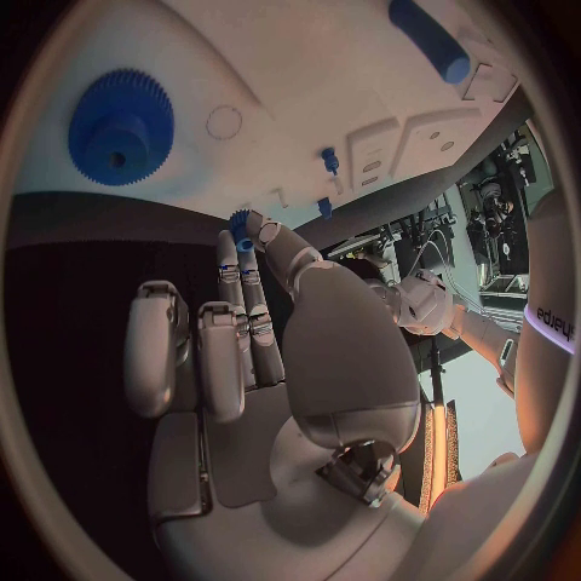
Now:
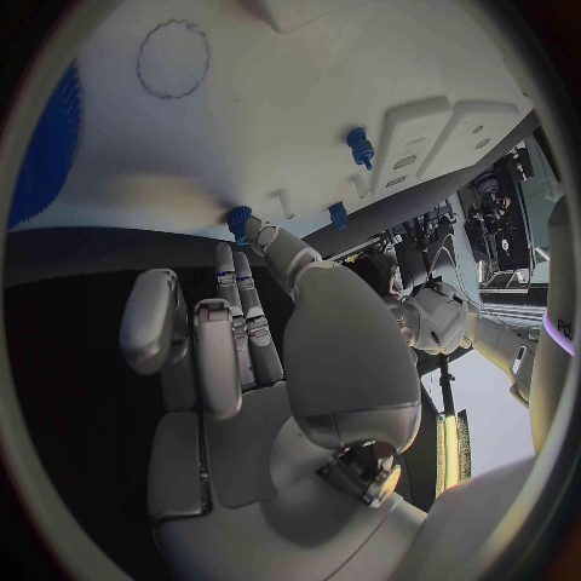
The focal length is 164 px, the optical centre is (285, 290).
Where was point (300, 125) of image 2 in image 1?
[289, 150]
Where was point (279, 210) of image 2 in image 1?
[277, 201]
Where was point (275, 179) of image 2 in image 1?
[274, 181]
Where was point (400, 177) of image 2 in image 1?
[372, 177]
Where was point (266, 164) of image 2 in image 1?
[269, 172]
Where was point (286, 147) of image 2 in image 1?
[281, 162]
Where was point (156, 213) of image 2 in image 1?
[196, 198]
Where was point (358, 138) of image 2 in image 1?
[329, 155]
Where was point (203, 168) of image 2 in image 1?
[231, 174]
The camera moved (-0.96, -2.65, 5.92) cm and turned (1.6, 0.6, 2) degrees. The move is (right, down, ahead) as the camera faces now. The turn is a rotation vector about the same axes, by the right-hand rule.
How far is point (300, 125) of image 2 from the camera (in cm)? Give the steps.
Same point in image 1: (289, 150)
Lens distortion: too large to triangulate
Estimated depth: about 6.9 cm
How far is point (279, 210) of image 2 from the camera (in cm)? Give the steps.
Same point in image 1: (277, 201)
Lens distortion: too large to triangulate
Estimated depth: about 15.4 cm
